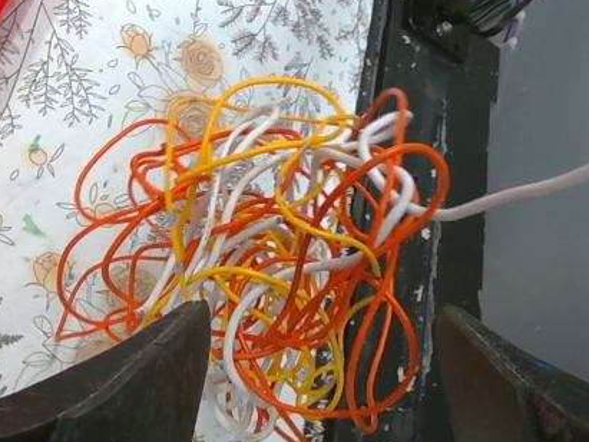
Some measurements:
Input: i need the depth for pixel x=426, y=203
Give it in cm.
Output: 42.6cm
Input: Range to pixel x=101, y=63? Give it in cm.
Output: 31.4cm
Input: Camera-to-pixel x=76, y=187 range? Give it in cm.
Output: 29.0cm
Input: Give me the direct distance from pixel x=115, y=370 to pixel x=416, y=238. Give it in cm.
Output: 33.9cm
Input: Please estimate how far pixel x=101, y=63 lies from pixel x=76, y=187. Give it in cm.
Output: 7.2cm
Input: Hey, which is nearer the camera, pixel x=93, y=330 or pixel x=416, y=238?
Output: pixel x=93, y=330
